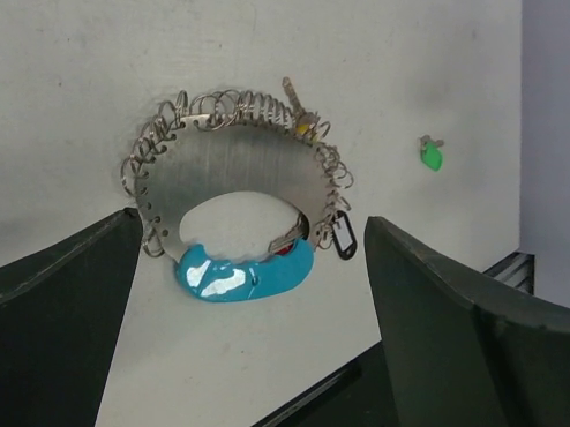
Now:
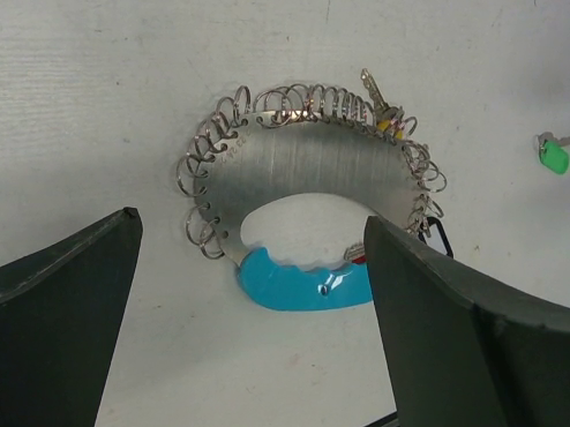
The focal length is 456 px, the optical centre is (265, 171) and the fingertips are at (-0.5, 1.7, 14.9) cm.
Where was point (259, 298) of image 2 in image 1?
[195, 292]
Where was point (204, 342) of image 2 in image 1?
[145, 337]
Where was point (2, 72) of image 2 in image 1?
out of view
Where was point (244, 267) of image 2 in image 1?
[182, 263]
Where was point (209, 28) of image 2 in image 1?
[149, 32]
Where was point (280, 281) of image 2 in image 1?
[215, 274]
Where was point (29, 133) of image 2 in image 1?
out of view
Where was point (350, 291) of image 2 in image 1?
[274, 281]
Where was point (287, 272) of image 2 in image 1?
[221, 266]
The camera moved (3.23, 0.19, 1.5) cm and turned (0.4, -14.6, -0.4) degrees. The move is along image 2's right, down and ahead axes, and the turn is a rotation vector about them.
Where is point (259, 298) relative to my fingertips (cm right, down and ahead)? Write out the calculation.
Match in image 1: (195, 292)
Lens distortion: small
With the camera's turn undone = (195, 292) rotated by (-0.4, 14.6, 0.4) degrees = (311, 295)
Parallax in x = 311 - 259 = 52 px
Pixels from centre = 311 - 265 = 46 px
Depth = (focal length · move right - pixels from centre · move ahead) / parallax = (456 · 3.23 - 46 · 1.5) / 52 = (1472.88 - 69) / 52 = 1403.88 / 52 = 27.0 cm
Right of the camera = (x - centre x) · depth / focal length = (259 - 265) · 27.0 / 456 = -0.4 cm
Down from the camera = (y - centre y) · depth / focal length = (298 - 171) · 27.0 / 456 = 7.5 cm
Offset = (right, down, depth) - fingertips = (-0.4, 7.5, 27.0) - (-0.5, 1.7, 14.9) = (0.1, 5.8, 12.1) cm
Between the fingers? no
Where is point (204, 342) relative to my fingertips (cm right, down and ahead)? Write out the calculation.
Match in image 1: (145, 337)
Lens distortion: small
With the camera's turn undone = (145, 337) rotated by (-0.4, 14.6, 0.4) degrees = (263, 335)
Parallax in x = 263 - 204 = 59 px
Pixels from centre = 263 - 265 = -2 px
Depth = (focal length · move right - pixels from centre · move ahead) / parallax = (456 · 3.23 - (-2) · 1.5) / 59 = (1472.88 - (-3)) / 59 = 1475.88 / 59 = 25.0 cm
Right of the camera = (x - centre x) · depth / focal length = (204 - 265) · 25.0 / 456 = -3.3 cm
Down from the camera = (y - centre y) · depth / focal length = (342 - 171) · 25.0 / 456 = 9.4 cm
Offset = (right, down, depth) - fingertips = (-3.3, 9.4, 25.0) - (-0.5, 1.7, 14.9) = (-2.8, 7.7, 10.1) cm
Between the fingers? no
